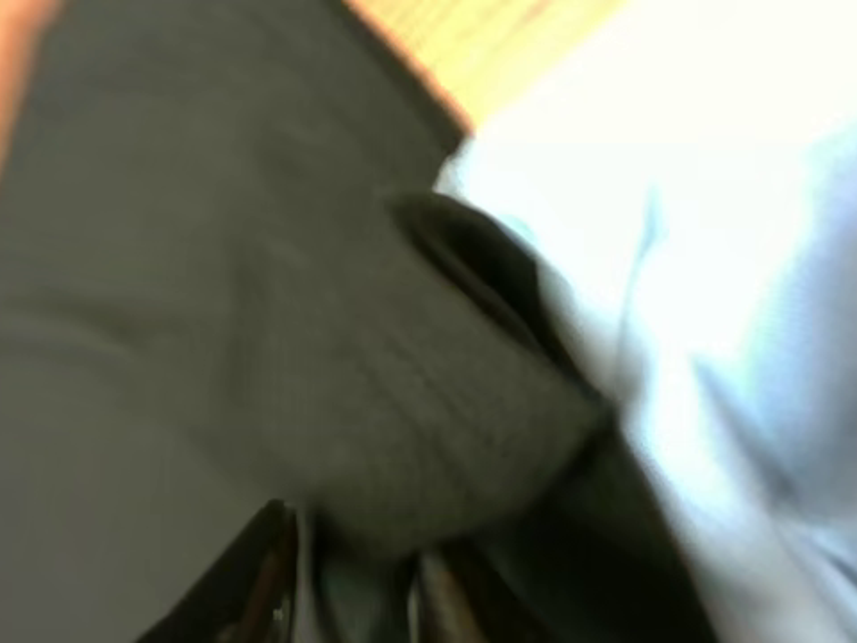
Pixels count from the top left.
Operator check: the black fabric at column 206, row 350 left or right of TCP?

Left.

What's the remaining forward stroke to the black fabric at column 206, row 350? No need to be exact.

9cm.

